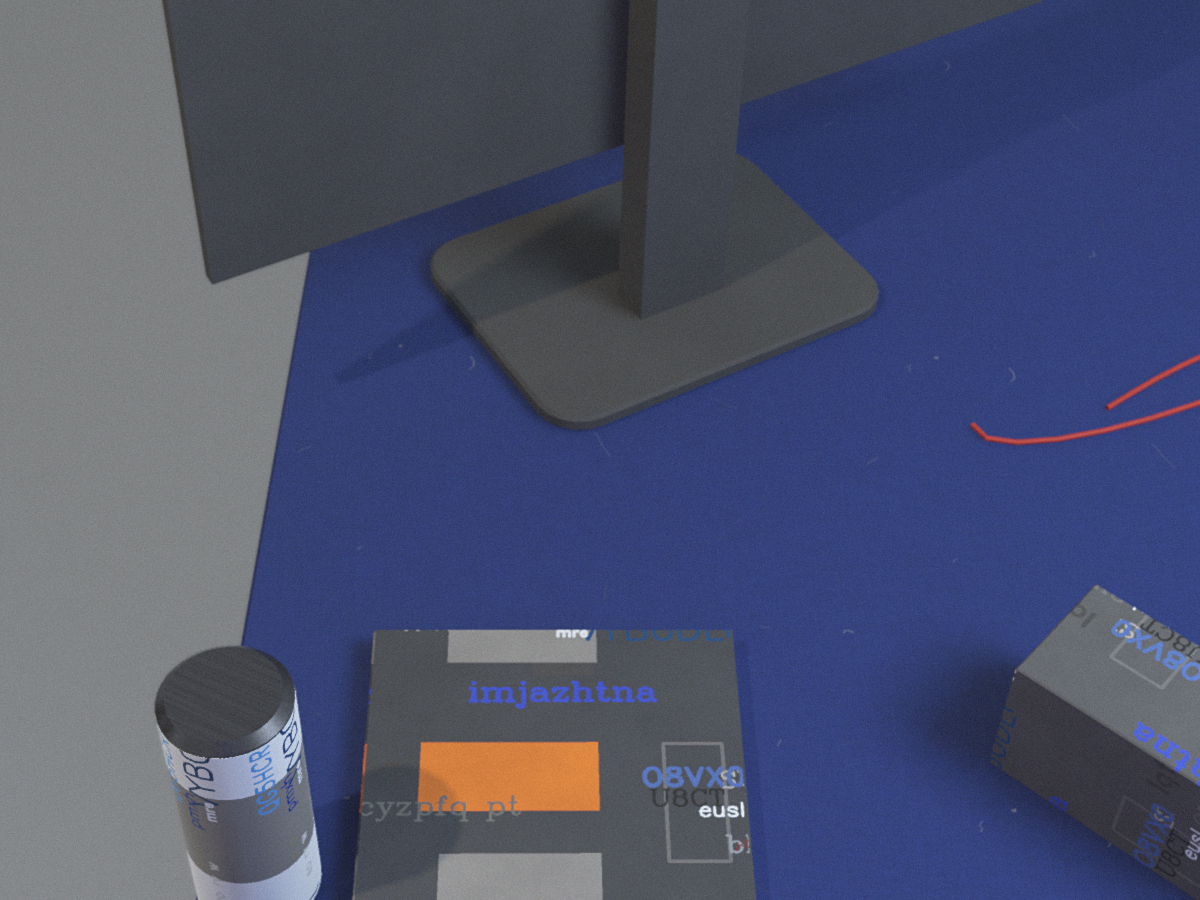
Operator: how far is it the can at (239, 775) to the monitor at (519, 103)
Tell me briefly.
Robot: Close to 15 inches.
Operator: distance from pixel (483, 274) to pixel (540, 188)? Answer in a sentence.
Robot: It comes to 4 inches.
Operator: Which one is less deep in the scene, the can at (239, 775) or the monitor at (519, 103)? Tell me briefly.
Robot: The can, it seems.
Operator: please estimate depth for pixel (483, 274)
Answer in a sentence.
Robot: That's 43 inches.
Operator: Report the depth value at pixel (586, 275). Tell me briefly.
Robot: 43 inches or so.
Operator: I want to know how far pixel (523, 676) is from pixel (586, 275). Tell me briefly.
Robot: Roughly 11 inches in a straight line.
